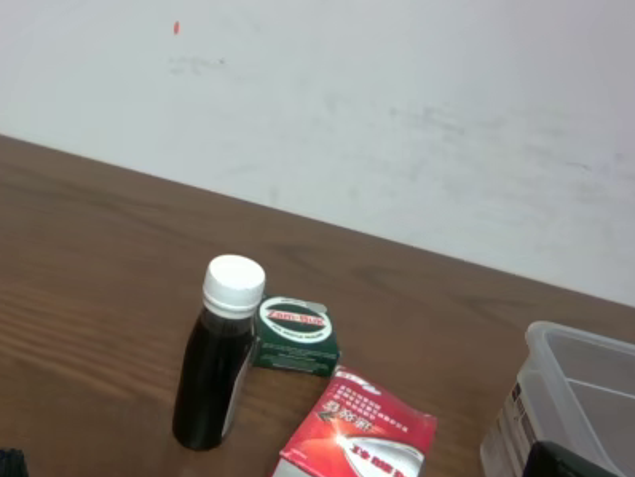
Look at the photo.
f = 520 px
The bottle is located 170 mm from the end effector's fingertips.
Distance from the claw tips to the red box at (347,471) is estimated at 188 mm.
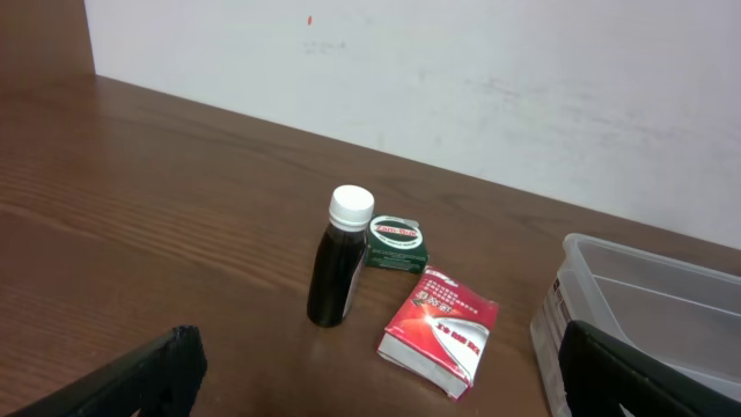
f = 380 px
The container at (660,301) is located 327 mm from the end effector's fingertips.
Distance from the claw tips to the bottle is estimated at 170 mm.
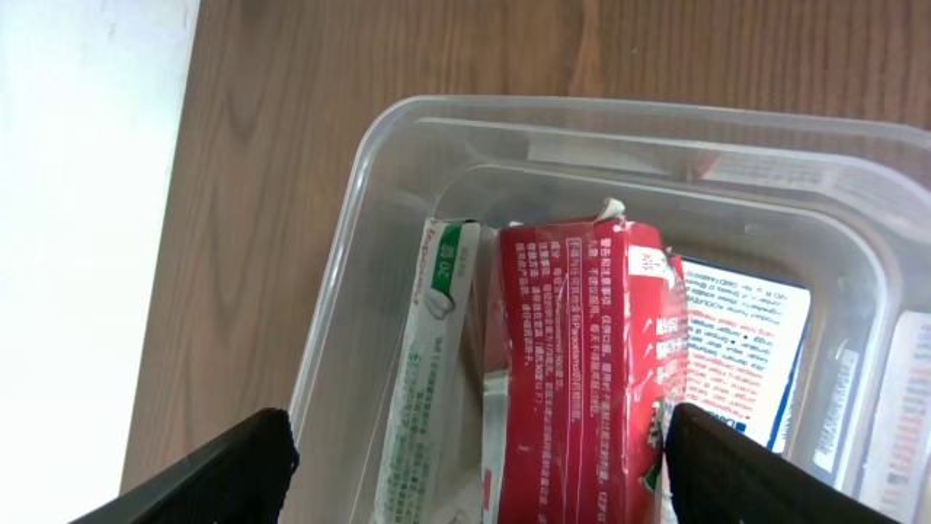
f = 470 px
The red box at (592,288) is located 39 mm from the end effector's fingertips.
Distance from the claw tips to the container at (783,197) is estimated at 143 mm.
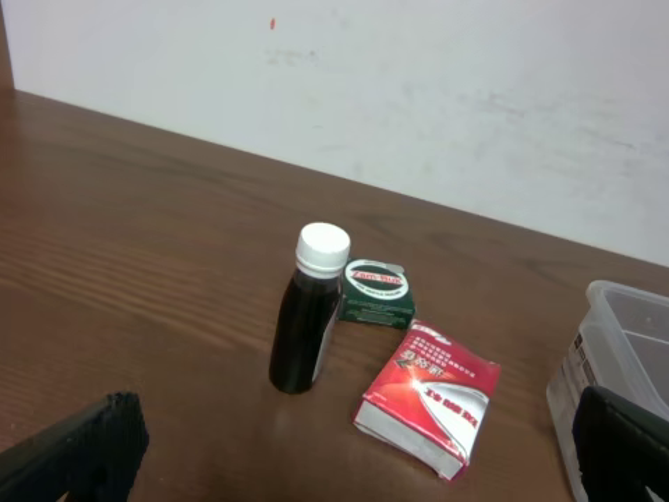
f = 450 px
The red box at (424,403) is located 193 mm from the end effector's fingertips.
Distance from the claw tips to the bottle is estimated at 173 mm.
